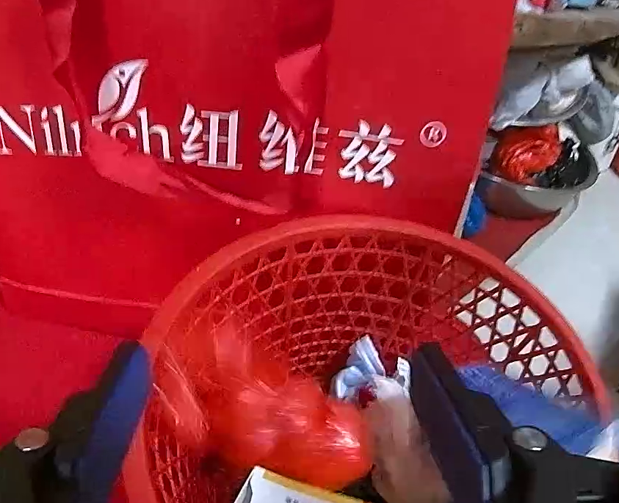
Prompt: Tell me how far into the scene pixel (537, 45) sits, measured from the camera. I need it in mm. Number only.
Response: 524

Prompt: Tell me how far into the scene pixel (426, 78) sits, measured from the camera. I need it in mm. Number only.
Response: 213

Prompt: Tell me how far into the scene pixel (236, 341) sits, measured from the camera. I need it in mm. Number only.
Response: 238

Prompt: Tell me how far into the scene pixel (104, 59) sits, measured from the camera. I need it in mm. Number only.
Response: 208

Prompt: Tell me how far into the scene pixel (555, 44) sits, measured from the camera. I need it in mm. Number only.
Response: 561

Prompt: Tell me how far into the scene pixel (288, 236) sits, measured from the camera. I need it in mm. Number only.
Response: 244

